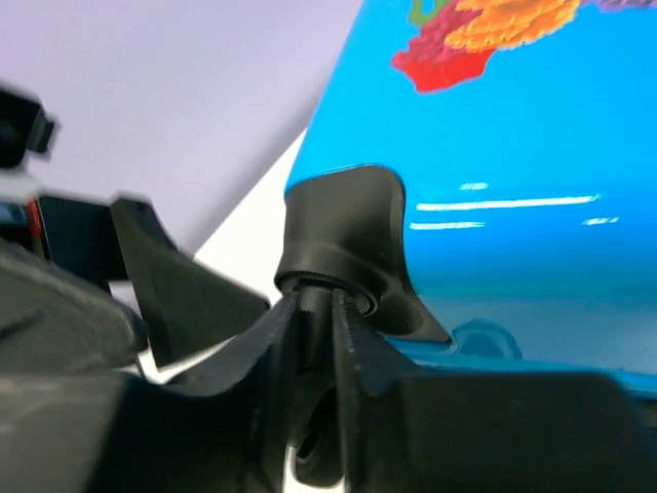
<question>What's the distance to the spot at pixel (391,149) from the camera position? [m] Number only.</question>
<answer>0.128</answer>
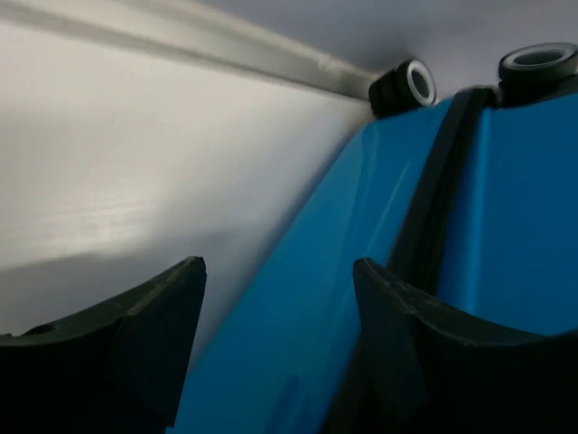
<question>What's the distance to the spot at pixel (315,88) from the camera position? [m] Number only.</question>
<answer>0.294</answer>
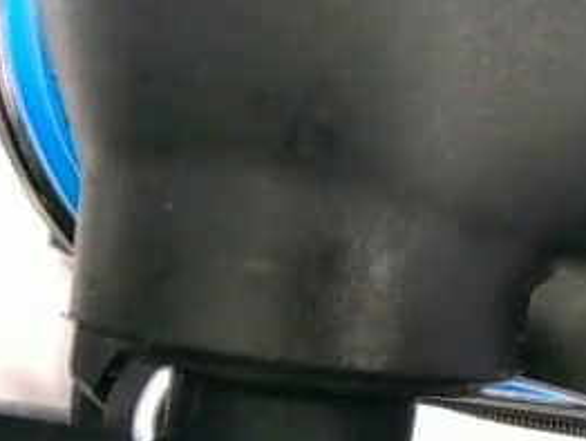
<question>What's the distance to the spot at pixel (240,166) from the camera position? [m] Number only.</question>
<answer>0.073</answer>
